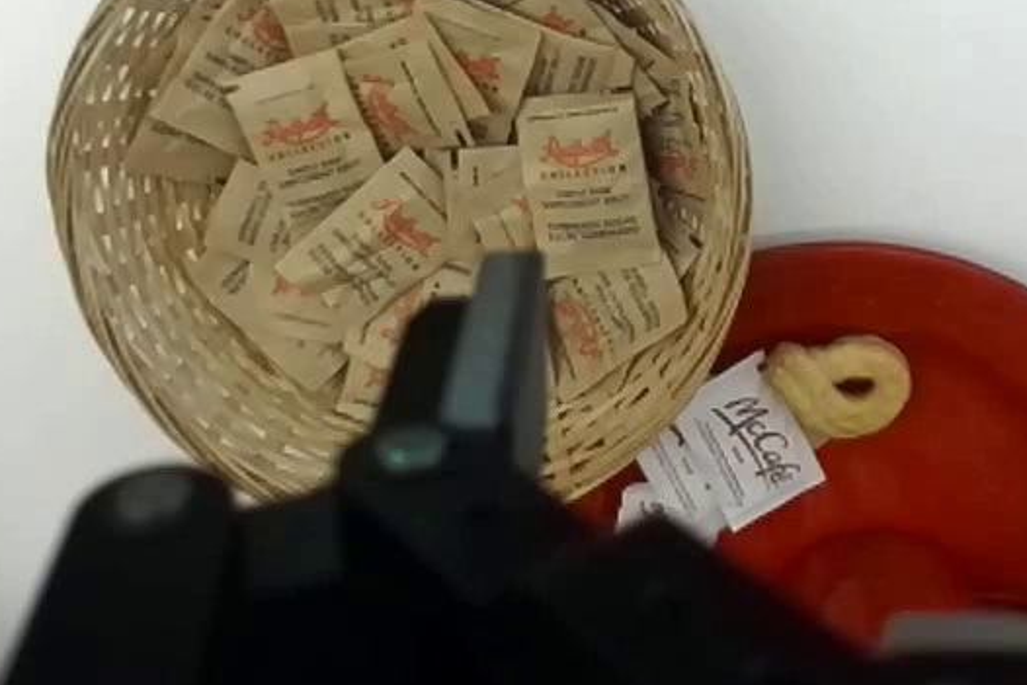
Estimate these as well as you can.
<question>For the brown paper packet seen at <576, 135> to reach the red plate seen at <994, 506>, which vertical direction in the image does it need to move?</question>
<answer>down</answer>
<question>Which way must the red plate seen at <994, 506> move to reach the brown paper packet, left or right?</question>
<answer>left</answer>
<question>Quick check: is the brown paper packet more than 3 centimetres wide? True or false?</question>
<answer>true</answer>
